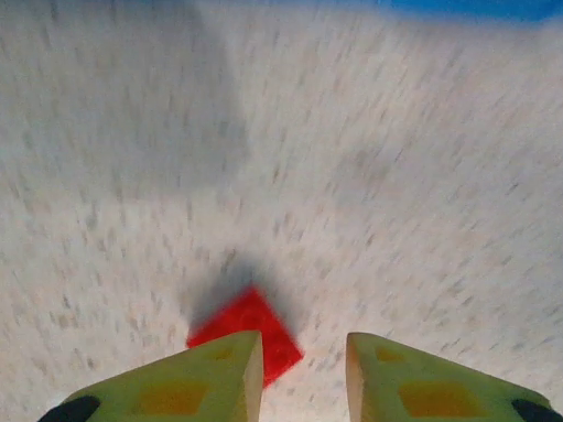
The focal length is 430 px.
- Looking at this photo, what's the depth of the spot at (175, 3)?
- 17.4cm
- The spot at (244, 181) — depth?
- 17.6cm
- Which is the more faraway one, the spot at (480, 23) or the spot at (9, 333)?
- The spot at (480, 23)
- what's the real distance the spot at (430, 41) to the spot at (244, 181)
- 10.5cm
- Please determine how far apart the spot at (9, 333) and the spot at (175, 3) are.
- 14.3cm
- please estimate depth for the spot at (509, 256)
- 19.0cm
